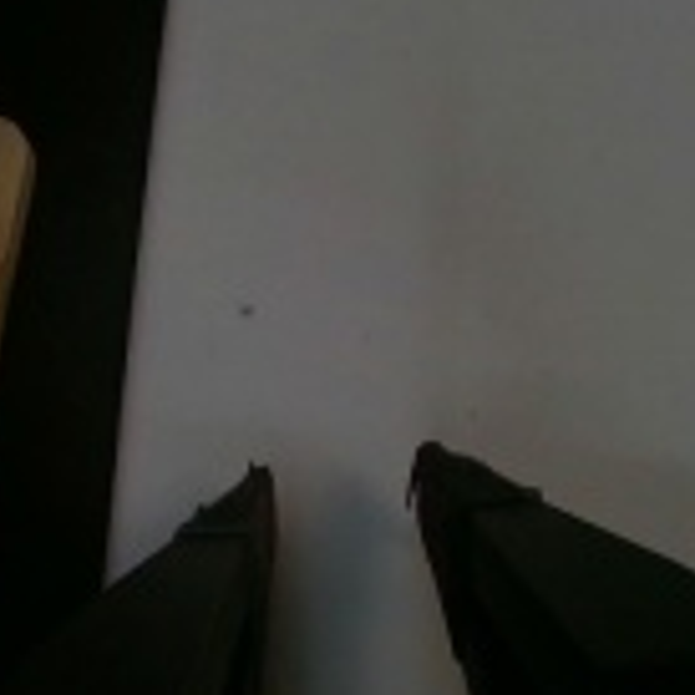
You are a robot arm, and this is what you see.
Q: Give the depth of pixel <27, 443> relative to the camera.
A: 156 mm.
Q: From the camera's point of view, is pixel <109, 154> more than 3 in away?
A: Yes.
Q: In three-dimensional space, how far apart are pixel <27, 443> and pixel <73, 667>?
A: 84 mm.
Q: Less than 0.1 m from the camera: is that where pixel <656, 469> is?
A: No.
